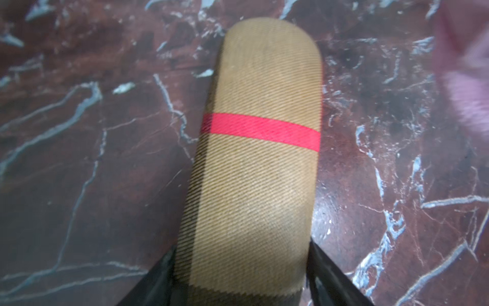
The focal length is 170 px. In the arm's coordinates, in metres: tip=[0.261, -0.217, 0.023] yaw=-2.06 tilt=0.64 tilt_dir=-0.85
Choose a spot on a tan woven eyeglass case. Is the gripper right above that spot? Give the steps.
Tan woven eyeglass case: at (245, 235)
Where the gripper would land: (244, 248)
Error right in the picture ~ -0.008 m
Error up in the picture ~ 0.016 m
Picture right, in the arm's axes = (cos(yaw), sin(yaw)) = (cos(-2.06), sin(-2.06)) = (-0.470, -0.883)
Picture up, in the arm's axes = (-sin(yaw), cos(yaw)) = (0.883, -0.470)
Move = error right * picture right + error up * picture up = -0.008 * (-0.470, -0.883) + 0.016 * (0.883, -0.470) = (0.018, 0.000) m
Target = tip + move = (0.261, -0.217) + (0.018, 0.000) = (0.279, -0.217) m
Length of the move = sqrt(0.018**2 + 0.000**2) = 0.018 m
Lined up (within 0.02 m)? 0.018 < 0.02, so yes
